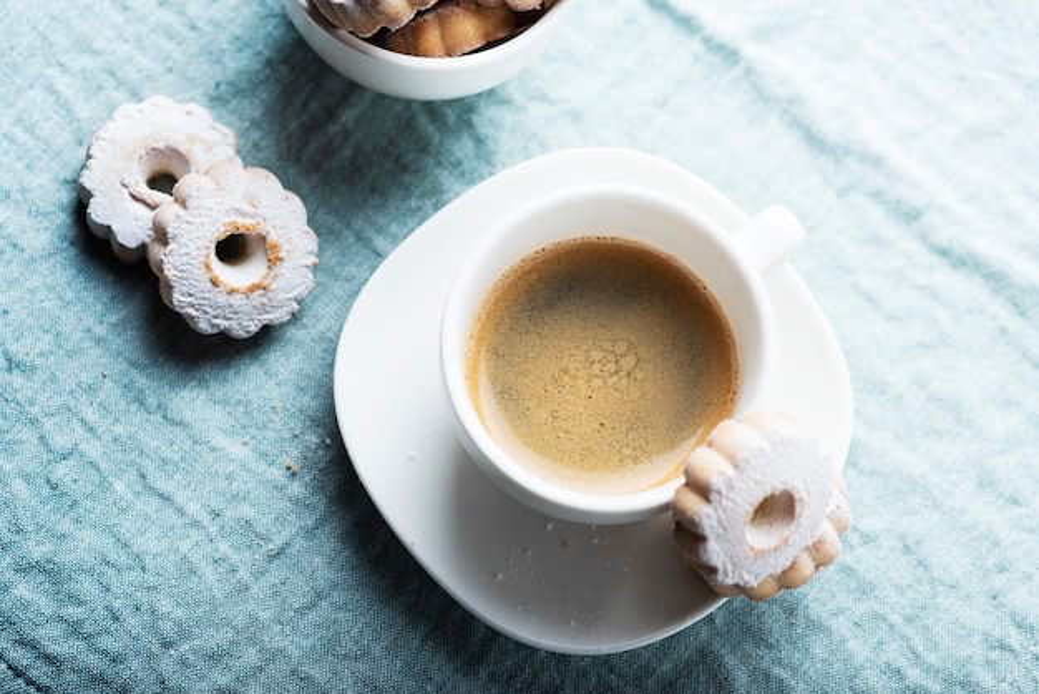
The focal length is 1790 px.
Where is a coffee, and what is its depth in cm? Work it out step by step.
Position in the image: (599, 364)
Edges: (470, 341), (736, 387)
Size in pixels = sqrt((736 - 470)^2 + (387 - 341)^2) = 270 px
Physical size ≈ 7.2 cm
Distance from the camera = focal length * physical size / size in pixels = 1790 * 7.2 / 270 = 47.7 cm
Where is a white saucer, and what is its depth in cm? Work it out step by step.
Position in the image: (483, 518)
Edges: (463, 195), (603, 653)
Size in pixels = sqrt((603 - 463)^2 + (653 - 195)^2) = 479 px
Physical size ≈ 12.6 cm
Distance from the camera = focal length * physical size / size in pixels = 1790 * 12.6 / 479 = 47.1 cm
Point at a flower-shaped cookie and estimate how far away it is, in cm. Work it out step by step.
Position in the image: (759, 507)
Edges: (737, 593), (784, 415)
Size in pixels = sqrt((784 - 737)^2 + (593 - 415)^2) = 184 px
Physical size ≈ 4.5 cm
Distance from the camera = focal length * physical size / size in pixels = 1790 * 4.5 / 184 = 43.8 cm
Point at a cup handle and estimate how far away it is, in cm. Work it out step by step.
Position in the image: (769, 238)
Edges: (742, 254), (797, 221)
Size in pixels = sqrt((797 - 742)^2 + (254 - 221)^2) = 64 px
Physical size ≈ 1.6 cm
Distance from the camera = focal length * physical size / size in pixels = 1790 * 1.6 / 64 = 44.8 cm
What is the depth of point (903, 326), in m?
0.515
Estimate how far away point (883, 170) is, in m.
0.525
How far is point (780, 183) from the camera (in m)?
0.522
